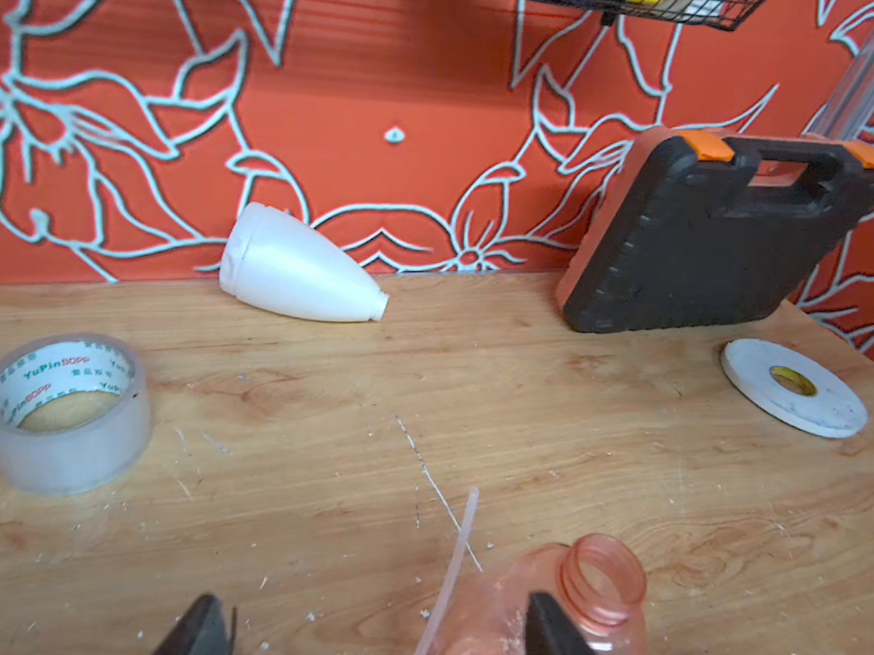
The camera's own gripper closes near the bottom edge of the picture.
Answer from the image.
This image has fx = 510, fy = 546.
Fingertips to the white tape roll near [72, 460]: how far? (Unit: inches)
10.6 inches
